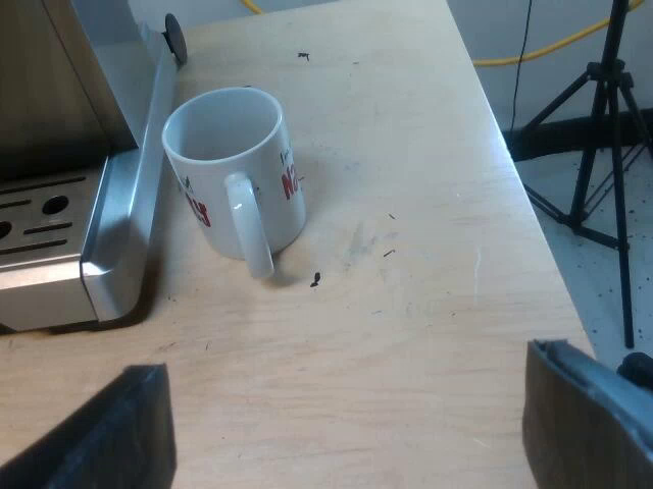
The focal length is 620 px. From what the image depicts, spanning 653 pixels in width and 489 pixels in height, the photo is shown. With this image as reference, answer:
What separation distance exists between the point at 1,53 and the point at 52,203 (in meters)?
0.104

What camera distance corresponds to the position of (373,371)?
0.385 meters

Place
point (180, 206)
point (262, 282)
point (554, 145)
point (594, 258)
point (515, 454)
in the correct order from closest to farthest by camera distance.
point (515, 454), point (262, 282), point (180, 206), point (594, 258), point (554, 145)

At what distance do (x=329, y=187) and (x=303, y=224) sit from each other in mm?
46

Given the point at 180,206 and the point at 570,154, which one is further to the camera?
the point at 570,154

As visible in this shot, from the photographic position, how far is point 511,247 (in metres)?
0.437

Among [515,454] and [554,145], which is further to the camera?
[554,145]

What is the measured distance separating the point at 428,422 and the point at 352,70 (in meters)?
0.377

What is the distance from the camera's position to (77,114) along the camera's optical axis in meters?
0.458

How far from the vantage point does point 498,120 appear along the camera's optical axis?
4.783 feet

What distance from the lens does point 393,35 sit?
647 mm

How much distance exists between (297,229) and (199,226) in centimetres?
8.3

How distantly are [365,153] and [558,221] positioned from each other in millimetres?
1019

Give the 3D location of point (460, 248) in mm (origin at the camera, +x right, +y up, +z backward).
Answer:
(89, 5, -443)

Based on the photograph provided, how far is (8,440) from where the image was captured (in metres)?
0.386

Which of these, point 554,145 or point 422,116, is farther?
point 554,145

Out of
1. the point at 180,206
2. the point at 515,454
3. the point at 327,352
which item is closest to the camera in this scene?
the point at 515,454

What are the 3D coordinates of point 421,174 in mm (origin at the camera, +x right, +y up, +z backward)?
(69, 65, -500)

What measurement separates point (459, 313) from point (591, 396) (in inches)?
12.66

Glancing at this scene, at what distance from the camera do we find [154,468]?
3.87 inches

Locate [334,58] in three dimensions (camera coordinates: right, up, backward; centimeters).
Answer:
(-0.2, 19.9, -63.0)

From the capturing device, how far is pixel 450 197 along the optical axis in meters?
0.478

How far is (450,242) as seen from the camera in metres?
0.447
